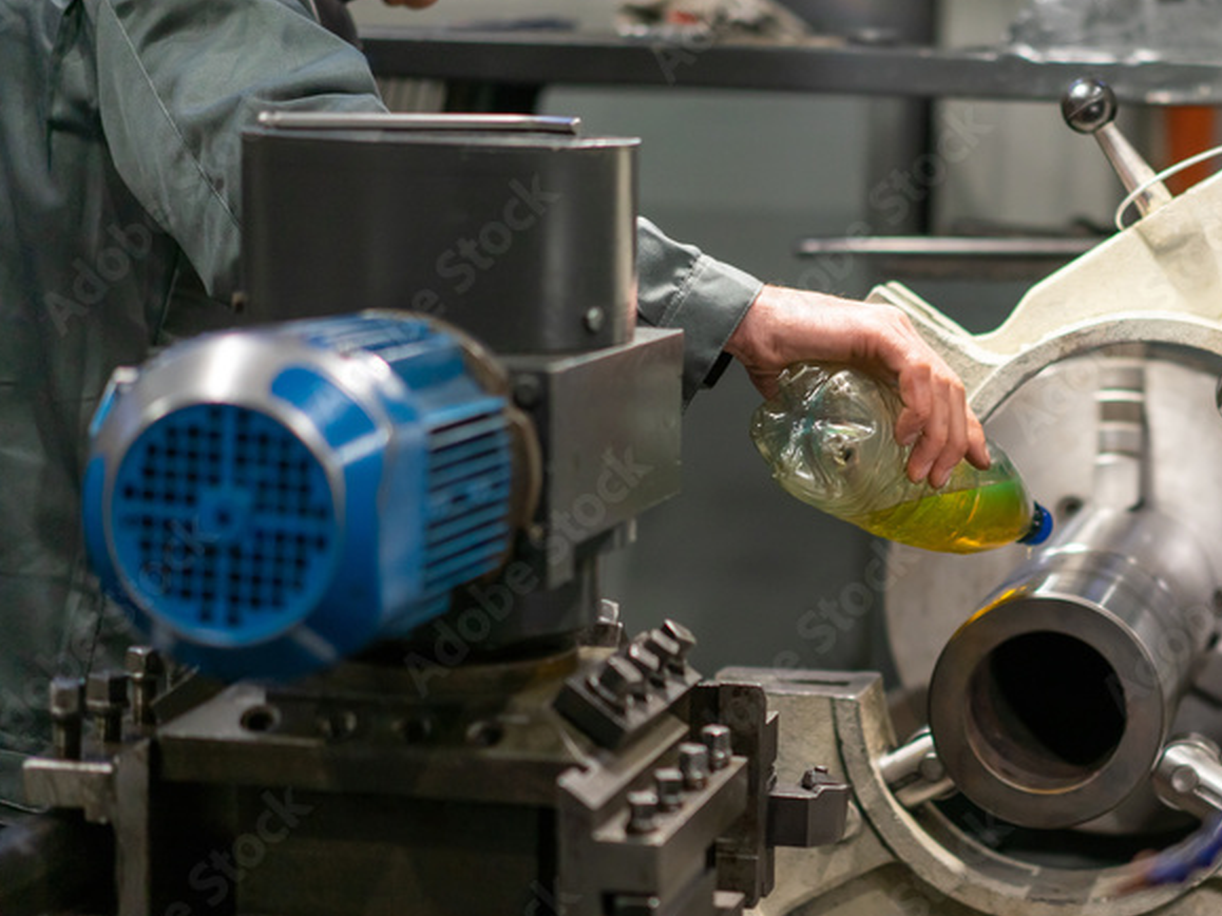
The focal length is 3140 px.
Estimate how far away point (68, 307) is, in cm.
274.6
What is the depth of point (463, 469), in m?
1.924
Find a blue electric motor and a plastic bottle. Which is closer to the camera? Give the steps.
Blue electric motor: pixel (298, 488), depth: about 183.1 cm
Plastic bottle: pixel (874, 471), depth: about 289.0 cm
Depths: 183.1 < 289.0
Closer: blue electric motor
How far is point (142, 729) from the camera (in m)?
2.088
